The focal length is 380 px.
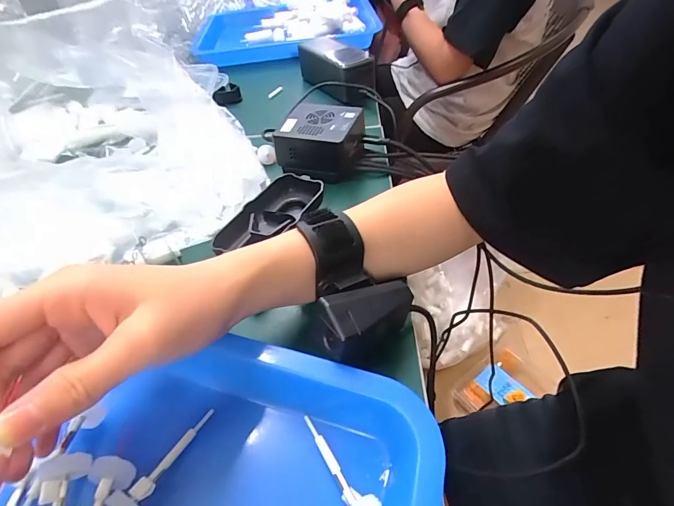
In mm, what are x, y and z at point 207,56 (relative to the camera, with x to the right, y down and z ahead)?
(-213, -323, 625)

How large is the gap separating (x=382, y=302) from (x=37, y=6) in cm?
64.2

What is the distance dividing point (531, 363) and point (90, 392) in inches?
41.22

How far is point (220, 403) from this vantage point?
22.9 centimetres

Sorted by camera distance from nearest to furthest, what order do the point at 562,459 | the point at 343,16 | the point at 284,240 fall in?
the point at 284,240 < the point at 562,459 < the point at 343,16

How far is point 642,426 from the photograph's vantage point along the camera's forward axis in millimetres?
320

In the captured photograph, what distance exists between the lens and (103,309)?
16.7 centimetres

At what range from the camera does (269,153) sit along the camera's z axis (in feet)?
1.384

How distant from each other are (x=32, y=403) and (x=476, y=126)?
1062 millimetres

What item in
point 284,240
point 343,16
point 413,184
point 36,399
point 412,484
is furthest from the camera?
point 343,16

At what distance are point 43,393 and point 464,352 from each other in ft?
2.957

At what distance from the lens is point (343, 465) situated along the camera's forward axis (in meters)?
0.208

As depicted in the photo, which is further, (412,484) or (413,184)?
(413,184)

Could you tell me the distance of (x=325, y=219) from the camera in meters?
0.244

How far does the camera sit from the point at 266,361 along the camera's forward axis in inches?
8.60

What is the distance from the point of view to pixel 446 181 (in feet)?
0.946

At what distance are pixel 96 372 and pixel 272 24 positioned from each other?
0.779 m

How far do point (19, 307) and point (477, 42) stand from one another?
0.807 metres

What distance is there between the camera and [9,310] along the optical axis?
154mm

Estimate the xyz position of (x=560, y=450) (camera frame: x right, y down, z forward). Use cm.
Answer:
(20.7, 18.3, 35.3)

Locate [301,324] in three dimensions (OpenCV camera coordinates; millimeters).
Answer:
(-26, 52, 277)

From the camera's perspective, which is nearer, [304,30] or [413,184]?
[413,184]

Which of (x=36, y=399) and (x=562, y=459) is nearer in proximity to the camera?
(x=36, y=399)
